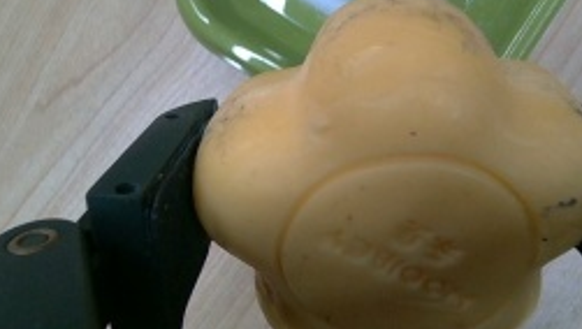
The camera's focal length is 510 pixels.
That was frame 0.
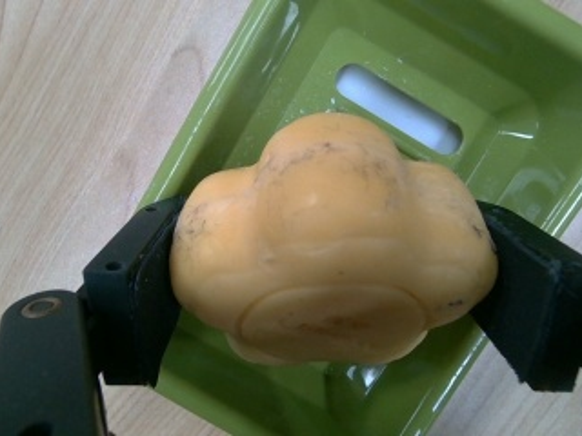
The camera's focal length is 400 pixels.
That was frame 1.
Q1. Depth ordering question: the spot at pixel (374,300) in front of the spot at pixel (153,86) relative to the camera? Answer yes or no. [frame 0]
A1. yes

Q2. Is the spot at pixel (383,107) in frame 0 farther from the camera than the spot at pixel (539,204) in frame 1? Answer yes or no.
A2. no

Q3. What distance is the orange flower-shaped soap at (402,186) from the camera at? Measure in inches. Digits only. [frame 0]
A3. 2.2

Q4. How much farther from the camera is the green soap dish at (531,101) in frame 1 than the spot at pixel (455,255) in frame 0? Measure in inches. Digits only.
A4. 1.8

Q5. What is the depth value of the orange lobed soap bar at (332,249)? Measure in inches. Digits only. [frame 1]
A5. 2.2

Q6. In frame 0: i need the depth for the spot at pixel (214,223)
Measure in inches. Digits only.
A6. 2.7

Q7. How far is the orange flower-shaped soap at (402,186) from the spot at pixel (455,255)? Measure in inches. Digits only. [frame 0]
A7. 0.5

